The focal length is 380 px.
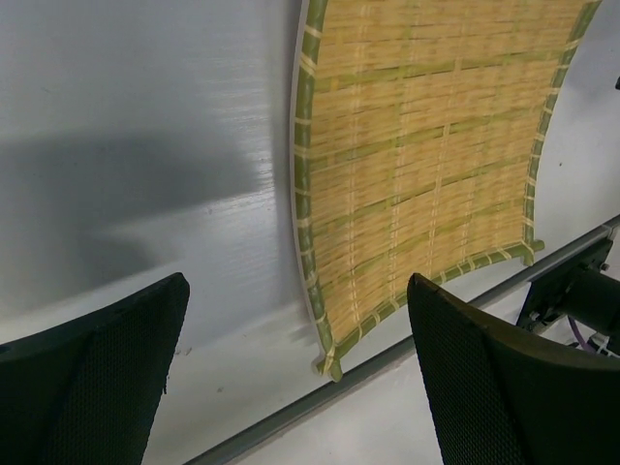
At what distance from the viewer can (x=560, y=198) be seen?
362mm

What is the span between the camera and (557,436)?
6.0 cm

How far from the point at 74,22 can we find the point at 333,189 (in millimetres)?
118

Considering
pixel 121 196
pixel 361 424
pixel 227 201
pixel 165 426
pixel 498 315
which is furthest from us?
pixel 498 315

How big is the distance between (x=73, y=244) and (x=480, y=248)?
0.262 metres

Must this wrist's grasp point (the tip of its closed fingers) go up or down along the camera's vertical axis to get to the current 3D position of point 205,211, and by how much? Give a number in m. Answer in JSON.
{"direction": "up", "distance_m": 0.027}

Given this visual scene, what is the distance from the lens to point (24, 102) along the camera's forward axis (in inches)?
4.26

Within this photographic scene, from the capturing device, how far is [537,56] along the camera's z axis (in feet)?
0.771

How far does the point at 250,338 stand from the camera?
202 millimetres

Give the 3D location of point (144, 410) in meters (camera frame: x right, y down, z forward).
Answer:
(-0.048, 0.051, 0.109)

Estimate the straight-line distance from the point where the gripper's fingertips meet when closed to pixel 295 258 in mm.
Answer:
47

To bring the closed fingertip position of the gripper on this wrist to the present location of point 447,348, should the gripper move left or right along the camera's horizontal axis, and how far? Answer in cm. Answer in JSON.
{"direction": "right", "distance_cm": 4.3}

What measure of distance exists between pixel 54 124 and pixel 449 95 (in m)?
0.185

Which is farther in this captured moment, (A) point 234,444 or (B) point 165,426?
(A) point 234,444

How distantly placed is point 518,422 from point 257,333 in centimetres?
15.2

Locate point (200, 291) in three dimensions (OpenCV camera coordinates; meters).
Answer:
(-0.050, 0.025, 0.171)

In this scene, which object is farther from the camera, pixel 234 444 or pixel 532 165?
pixel 532 165

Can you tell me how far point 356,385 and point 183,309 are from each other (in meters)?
0.182

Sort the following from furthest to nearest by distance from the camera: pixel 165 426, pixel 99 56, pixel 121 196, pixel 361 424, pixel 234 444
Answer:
pixel 361 424, pixel 234 444, pixel 165 426, pixel 121 196, pixel 99 56

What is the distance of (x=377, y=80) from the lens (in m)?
0.174

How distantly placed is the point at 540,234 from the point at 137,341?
382 mm

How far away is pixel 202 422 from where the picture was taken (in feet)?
0.689

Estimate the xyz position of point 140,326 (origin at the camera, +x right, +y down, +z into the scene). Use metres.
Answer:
(-0.048, 0.026, 0.107)

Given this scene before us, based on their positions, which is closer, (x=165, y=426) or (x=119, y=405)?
(x=119, y=405)

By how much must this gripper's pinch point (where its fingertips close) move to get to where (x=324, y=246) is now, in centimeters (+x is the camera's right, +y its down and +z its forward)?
(1.3, -1.1, 4.6)

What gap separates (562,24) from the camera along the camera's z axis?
9.03 inches

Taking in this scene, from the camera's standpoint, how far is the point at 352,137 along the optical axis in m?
0.179
